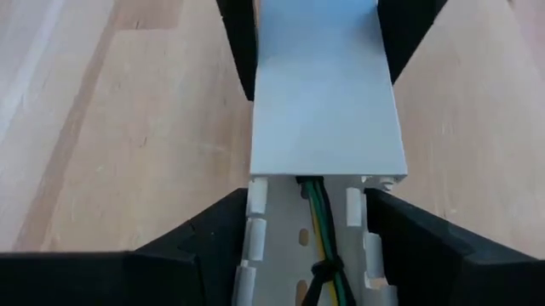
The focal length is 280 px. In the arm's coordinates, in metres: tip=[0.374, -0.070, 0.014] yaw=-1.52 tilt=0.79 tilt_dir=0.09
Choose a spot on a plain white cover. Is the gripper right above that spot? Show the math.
Plain white cover: at (328, 93)
Going straight down, the gripper lands at: (300, 204)
Error right in the picture: about 0.009 m
Error up in the picture: about 0.027 m
Picture right, in the arm's axes = (cos(yaw), sin(yaw)) = (cos(-1.52), sin(-1.52)) = (0.051, -0.999)
Picture up, in the arm's axes = (-sin(yaw), cos(yaw)) = (0.999, 0.051)
Move = error right * picture right + error up * picture up = 0.009 * (0.051, -0.999) + 0.027 * (0.999, 0.051) = (0.027, -0.008) m
Goal = tip + move = (0.374, -0.070) + (0.027, -0.008) = (0.401, -0.078) m
Length of the move = sqrt(0.027^2 + (-0.008)^2) = 0.028 m
Lined up (within 0.02 m)? 0.028 >= 0.02, so no
